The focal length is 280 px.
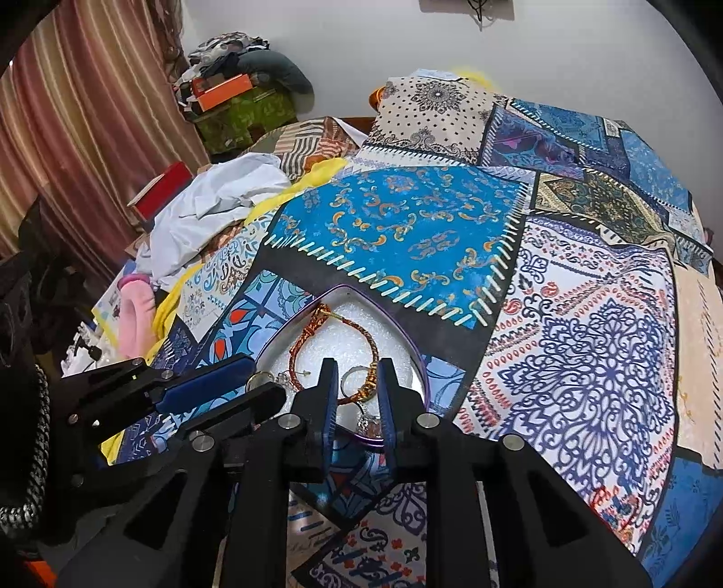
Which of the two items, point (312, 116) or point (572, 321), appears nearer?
point (572, 321)

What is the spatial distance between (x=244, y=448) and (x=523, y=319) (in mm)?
189

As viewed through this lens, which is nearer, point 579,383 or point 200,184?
point 579,383

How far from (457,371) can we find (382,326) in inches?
2.22

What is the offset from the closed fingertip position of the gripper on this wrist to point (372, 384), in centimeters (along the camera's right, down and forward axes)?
(1.0, 0.9, 1.6)

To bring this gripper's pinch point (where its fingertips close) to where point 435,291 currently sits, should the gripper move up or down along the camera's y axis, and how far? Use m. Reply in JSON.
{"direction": "up", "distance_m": 0.042}

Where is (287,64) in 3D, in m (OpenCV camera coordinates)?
(-0.339, -1.230, 1.045)

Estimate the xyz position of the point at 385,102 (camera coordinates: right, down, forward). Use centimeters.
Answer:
(6.8, -39.8, 46.2)

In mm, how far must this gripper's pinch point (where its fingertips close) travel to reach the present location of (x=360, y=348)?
36

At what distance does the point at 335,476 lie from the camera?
137 millimetres

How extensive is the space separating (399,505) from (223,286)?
0.264 meters

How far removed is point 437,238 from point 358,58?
4.668ft

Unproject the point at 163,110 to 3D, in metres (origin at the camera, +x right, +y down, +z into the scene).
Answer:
(-1.098, -1.100, 1.065)

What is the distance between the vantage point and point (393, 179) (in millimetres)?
274

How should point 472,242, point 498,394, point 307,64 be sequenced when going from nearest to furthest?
point 498,394 → point 472,242 → point 307,64

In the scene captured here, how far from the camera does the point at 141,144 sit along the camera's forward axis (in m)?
1.081

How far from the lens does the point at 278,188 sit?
0.635 metres

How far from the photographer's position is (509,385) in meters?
0.144

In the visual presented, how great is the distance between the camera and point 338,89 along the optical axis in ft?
4.045

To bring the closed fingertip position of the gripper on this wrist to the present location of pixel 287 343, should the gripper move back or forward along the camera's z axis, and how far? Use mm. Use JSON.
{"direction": "forward", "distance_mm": 41}

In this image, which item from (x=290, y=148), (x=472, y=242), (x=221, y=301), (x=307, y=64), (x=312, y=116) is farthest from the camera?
(x=312, y=116)

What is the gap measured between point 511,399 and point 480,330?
5.7 cm

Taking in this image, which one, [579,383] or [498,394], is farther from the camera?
[498,394]

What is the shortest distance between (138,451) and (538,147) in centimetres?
75.4

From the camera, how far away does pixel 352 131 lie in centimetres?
80.3

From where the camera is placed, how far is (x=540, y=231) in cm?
19.9

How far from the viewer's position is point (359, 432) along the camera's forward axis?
12.7 cm
